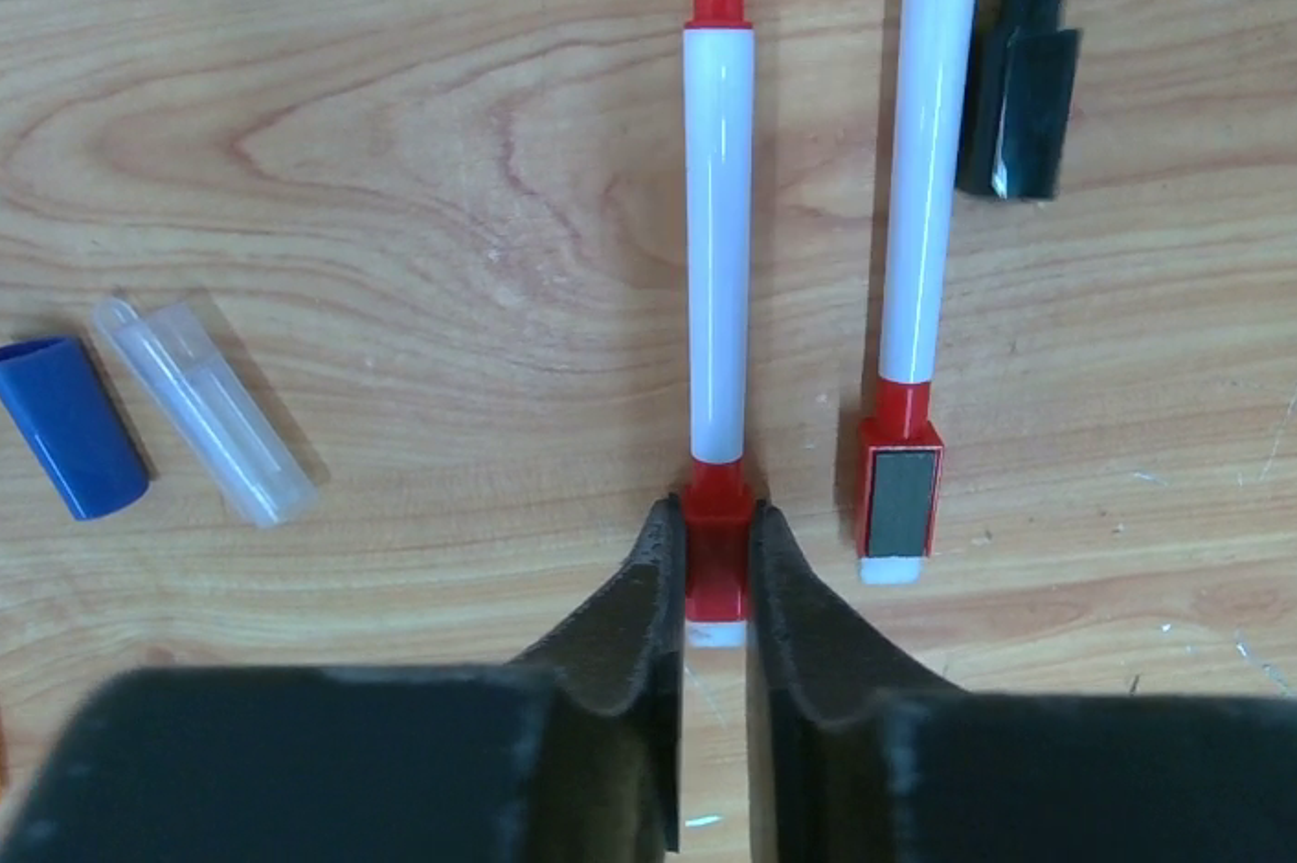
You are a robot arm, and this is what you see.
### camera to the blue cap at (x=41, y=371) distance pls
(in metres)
Close to 0.126 metres.

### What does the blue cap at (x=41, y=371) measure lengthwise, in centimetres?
Looks like 3.1 centimetres.

